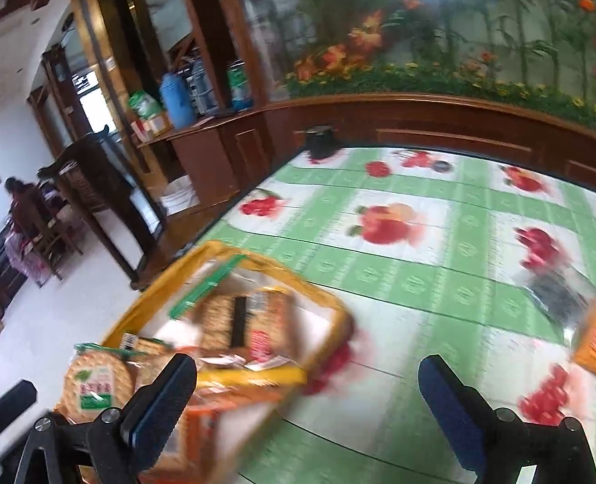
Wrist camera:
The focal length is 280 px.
What's the depth to the point at (x=259, y=211) (centimeters)? -> 41.8 centimeters
distance camera the point at (x=207, y=173)
I need it in centimeters. -> 150.7 centimeters
The point at (x=530, y=259) and the point at (x=95, y=330): how much farther off is the second one (centimeters)? -> 118.7 centimeters
Checking: how far is the point at (x=207, y=173) from the point at (x=471, y=131) (centimeters)? -> 133.9 centimeters
Is the point at (x=471, y=131) more distant from the camera than 140 centimeters? -> No
